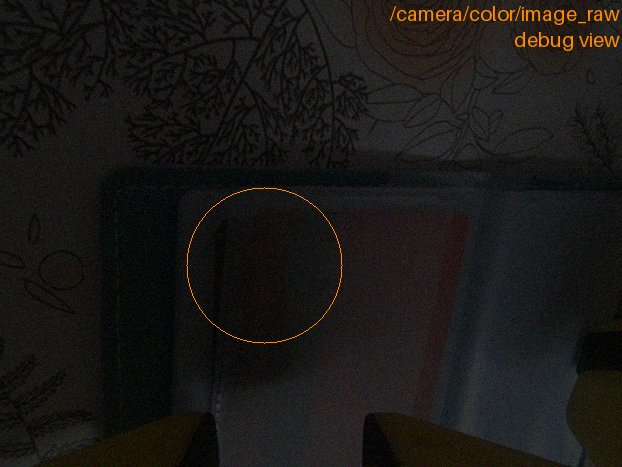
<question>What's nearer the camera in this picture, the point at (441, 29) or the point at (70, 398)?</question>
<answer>point at (70, 398)</answer>
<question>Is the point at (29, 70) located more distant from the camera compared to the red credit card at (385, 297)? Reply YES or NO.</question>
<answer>NO</answer>
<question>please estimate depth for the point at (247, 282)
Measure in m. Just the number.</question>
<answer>0.10</answer>
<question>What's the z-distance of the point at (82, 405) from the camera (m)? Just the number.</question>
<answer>0.09</answer>
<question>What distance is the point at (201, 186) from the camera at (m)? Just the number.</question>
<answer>0.09</answer>
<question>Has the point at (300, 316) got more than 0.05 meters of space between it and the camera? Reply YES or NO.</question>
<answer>YES</answer>
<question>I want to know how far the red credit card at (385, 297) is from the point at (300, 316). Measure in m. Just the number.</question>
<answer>0.02</answer>
